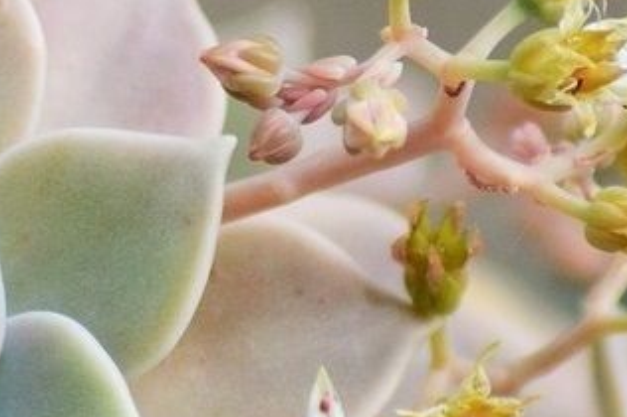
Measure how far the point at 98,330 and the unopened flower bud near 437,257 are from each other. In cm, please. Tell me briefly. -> Best guess: 3.5 cm.
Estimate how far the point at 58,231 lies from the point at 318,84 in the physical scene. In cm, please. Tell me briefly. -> About 2.8 cm.
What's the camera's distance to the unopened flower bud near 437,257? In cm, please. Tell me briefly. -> It's roughly 26.0 cm from the lens.
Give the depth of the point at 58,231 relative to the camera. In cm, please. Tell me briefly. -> Depth: 25.4 cm.
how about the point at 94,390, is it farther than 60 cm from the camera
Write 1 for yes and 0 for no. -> 0
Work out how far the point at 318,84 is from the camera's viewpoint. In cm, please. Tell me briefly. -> The point at 318,84 sits about 25.1 cm away.
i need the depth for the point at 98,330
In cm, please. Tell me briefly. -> Its depth is about 25.3 cm.
